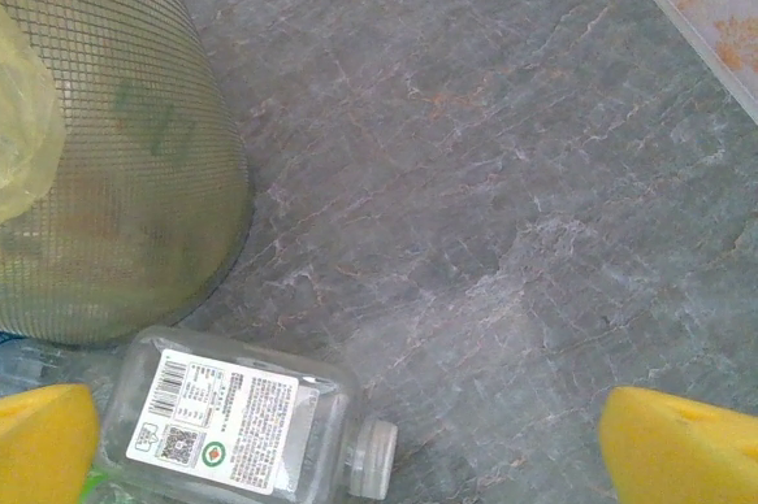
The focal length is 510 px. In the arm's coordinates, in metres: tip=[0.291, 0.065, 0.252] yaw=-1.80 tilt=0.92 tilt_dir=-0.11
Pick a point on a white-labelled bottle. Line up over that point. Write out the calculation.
White-labelled bottle: at (245, 425)
Where the gripper would land: (410, 448)
Offset right in the image ≈ -0.087 m
Offset up in the image ≈ 0.011 m
Image right, in the arm's axes = (cos(yaw), sin(yaw)) = (cos(-1.80), sin(-1.80)) = (-0.227, -0.974)
Image up, in the arm's axes = (-sin(yaw), cos(yaw)) = (0.974, -0.227)
Move = offset right × image right + offset up × image up = -0.087 × (-0.227, -0.974) + 0.011 × (0.974, -0.227) = (0.030, 0.082) m
Goal = tip + move = (0.291, 0.065) + (0.030, 0.082) = (0.321, 0.147) m
Length of the move = √(0.030² + 0.082²) = 0.087 m
Lined up before moving (within 0.02 m)? 0.087 ≥ 0.02, so no
